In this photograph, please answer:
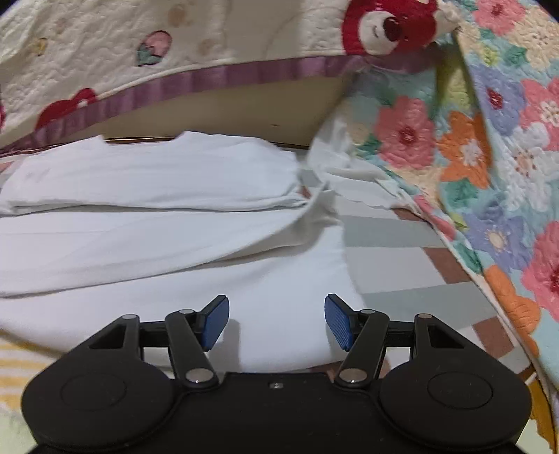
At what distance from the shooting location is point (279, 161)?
380 millimetres

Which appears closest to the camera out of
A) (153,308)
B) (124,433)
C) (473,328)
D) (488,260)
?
(124,433)

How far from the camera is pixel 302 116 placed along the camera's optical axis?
0.481 metres

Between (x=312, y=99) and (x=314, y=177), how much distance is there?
0.593 ft

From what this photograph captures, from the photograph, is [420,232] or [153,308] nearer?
[153,308]

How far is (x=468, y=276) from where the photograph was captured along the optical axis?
11.74 inches

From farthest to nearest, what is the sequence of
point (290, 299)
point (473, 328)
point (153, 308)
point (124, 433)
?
point (473, 328)
point (290, 299)
point (153, 308)
point (124, 433)

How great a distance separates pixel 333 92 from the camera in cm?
45.1

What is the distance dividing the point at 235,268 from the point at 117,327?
0.458 feet

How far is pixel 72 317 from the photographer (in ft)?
0.521

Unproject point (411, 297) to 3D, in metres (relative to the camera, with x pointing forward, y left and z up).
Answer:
(0.253, -0.147, -0.059)

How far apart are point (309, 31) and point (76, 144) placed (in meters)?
0.470

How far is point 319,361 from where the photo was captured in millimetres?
162

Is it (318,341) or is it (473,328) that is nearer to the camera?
(318,341)

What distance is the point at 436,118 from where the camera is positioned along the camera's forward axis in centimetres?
43.5

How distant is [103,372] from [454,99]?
2.095 ft

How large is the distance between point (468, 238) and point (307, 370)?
341 millimetres

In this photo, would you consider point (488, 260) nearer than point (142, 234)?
No

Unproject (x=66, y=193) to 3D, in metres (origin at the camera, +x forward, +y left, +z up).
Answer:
(0.254, 0.272, 0.064)

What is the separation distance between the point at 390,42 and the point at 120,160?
502 mm

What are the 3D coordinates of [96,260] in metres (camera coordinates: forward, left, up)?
(0.205, 0.170, -0.017)

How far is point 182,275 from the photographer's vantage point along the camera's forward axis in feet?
0.690

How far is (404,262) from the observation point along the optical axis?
0.972 feet
